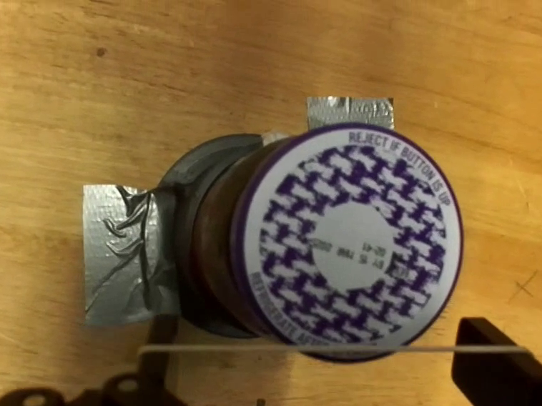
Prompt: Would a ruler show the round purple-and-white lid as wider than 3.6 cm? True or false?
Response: True.

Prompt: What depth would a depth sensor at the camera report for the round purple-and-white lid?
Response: About 14.2 cm.

